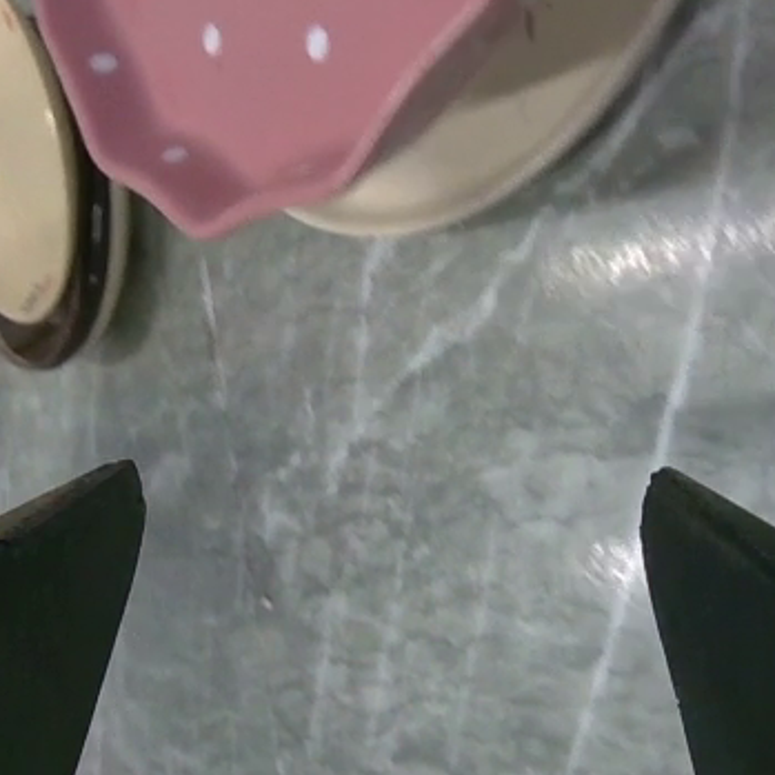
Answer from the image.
**Which sideways direction should the gripper take to stay clear of the pink polka-dot plate at 263,18?**
right

**Is the gripper's fingertip position past the pink polka-dot plate at 263,18 after moving 0.06 meters forward? Yes or no?**
no

